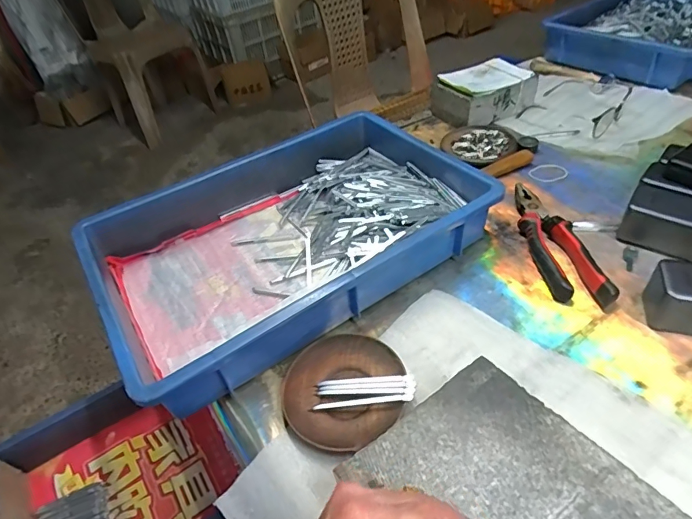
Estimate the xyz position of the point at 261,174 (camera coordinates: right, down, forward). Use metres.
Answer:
(-0.118, -0.119, 0.630)

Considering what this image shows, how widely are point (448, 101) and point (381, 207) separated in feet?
1.01

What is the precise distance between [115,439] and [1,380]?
67.2 centimetres

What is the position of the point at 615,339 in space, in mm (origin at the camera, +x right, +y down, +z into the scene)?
(263, 78, 441)

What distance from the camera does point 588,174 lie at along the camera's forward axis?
25.39 inches

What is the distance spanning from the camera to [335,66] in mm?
1098

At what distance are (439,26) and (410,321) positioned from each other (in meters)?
2.23

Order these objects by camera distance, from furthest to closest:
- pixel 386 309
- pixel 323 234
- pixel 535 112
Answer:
pixel 535 112 → pixel 323 234 → pixel 386 309

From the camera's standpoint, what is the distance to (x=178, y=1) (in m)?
1.81

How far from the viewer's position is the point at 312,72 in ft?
6.92

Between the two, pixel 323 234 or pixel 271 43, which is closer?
pixel 323 234

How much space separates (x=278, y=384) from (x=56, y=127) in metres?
2.38

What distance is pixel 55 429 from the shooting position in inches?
26.95

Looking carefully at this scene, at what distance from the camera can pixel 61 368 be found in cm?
117.0

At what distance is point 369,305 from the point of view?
0.50m

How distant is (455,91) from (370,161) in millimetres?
198

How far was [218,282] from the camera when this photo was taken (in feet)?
1.81

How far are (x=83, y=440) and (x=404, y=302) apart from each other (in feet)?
1.91

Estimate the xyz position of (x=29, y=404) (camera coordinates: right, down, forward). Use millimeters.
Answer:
(-779, 357, 1115)

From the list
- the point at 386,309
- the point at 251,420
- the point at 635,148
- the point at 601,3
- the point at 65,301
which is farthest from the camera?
the point at 65,301

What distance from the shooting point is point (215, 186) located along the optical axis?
1.958 ft

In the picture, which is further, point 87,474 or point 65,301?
point 65,301

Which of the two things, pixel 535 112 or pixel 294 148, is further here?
pixel 535 112
